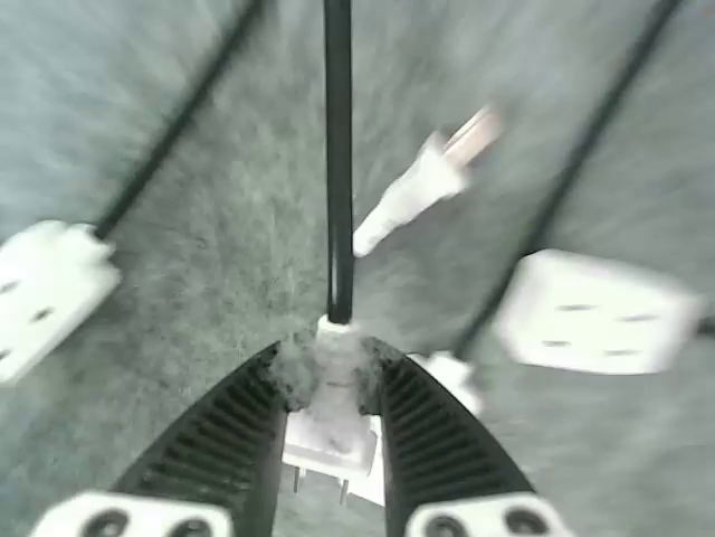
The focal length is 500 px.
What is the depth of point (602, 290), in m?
0.136
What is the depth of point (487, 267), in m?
0.157
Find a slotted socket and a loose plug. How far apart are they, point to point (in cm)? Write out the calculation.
Slotted socket: at (592, 311), depth ≈ 13.9 cm
Loose plug: at (430, 190), depth ≈ 13.3 cm
Gap across the image ≈ 5.5 cm
Depth gap = 13.9 - 13.3 = 0.6 cm
Distance = √(gap across the image² + depth gap²) = √(5.5² + 0.6²) = 5.5 cm
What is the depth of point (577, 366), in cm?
14.6
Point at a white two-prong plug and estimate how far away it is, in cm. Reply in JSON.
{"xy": [331, 431], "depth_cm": 11.8}
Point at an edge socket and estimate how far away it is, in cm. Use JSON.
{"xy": [45, 293], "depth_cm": 14.3}
